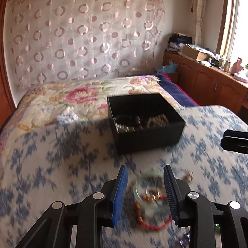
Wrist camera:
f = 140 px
Which one is farther, camera-wise: the black open box located at column 146, row 121 or the spot at pixel column 101, row 88? -> the spot at pixel column 101, row 88
Camera distance of the spot at pixel column 163, row 104 (m)? -> 0.312 m
What's the camera depth reading for the spot at pixel column 135, row 172 (m)? -> 0.222 m
I need to know which of the spot at pixel column 215, row 172 and the spot at pixel column 96, row 37 is farther from the camera. -> the spot at pixel column 96, row 37
How far into the scene is the spot at pixel column 84, row 87, counting from the camera (m)? -> 1.211 m
The spot at pixel column 220, row 177: less than 0.1 m from camera? -> no
How far apart are the spot at pixel column 96, row 37 and the black open box located at column 146, row 121 in real space, point to point (m)? -> 1.877 m
